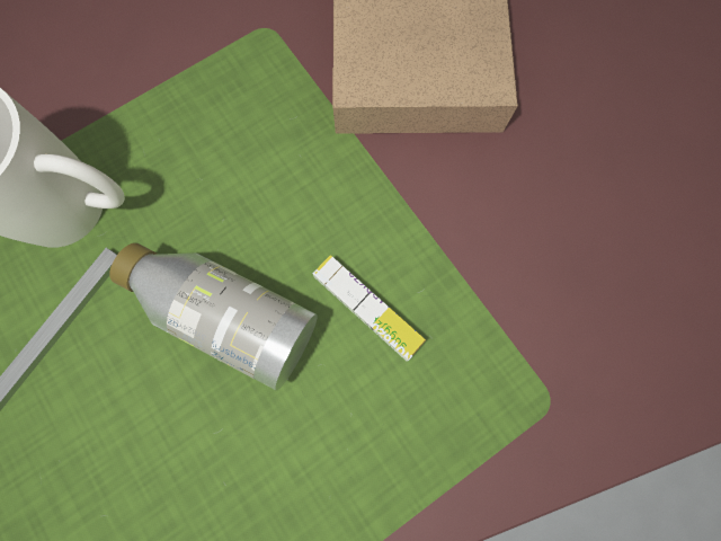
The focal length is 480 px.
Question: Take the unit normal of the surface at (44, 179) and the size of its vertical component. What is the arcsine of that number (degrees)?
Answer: 2 deg.

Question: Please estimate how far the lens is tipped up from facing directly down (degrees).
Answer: 13 deg.

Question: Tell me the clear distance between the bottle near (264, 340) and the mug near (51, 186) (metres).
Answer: 0.03m.

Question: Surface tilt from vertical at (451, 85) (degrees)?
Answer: 90 deg.

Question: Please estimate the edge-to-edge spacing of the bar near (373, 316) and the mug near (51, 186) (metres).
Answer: 0.13m.

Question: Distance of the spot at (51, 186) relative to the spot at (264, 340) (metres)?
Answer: 0.16m.

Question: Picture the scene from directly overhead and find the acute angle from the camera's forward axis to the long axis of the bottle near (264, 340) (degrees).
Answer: 63 deg.

